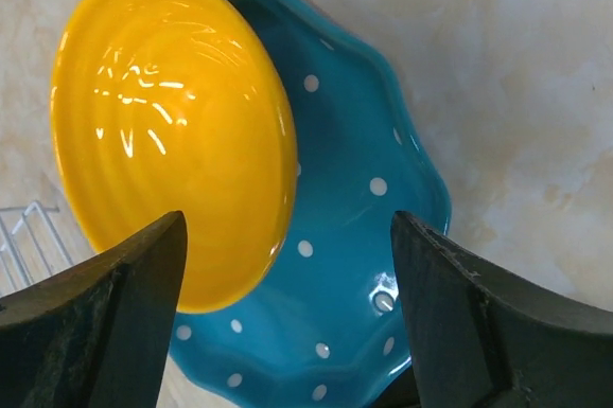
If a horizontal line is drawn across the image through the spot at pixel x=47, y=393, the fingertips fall above it.
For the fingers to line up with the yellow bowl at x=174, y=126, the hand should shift 2.1 inches left.
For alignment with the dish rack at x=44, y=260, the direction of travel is left.
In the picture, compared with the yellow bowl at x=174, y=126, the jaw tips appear lower.
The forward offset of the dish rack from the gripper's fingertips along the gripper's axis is 3.2 inches.
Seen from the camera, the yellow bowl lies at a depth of 8.1 inches.
